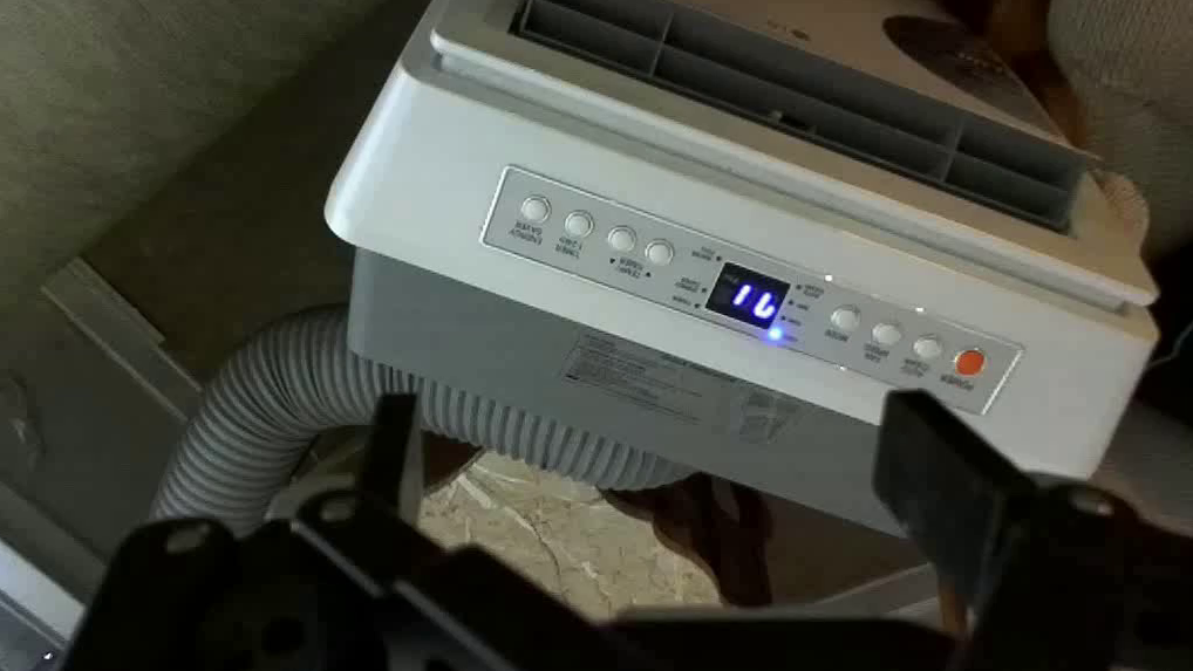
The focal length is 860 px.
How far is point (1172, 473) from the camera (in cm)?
86.4
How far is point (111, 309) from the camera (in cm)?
153.6
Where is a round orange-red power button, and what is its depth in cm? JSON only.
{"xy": [973, 360], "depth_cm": 49.2}
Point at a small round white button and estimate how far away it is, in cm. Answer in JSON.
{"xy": [577, 223], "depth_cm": 47.7}
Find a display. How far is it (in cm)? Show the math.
Pixel: (749, 295)
Edges: (715, 284), (778, 307)
Span in the image = √((778 − 715)² + (307 − 284)²) = 67 px
Physical span ≈ 3.9 cm
Depth = focal length × physical span / span in the image = 860 × 3.9 / 67 = 50.1 cm
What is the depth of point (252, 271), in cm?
150.2
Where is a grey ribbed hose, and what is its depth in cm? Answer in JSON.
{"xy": [295, 387], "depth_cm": 85.2}
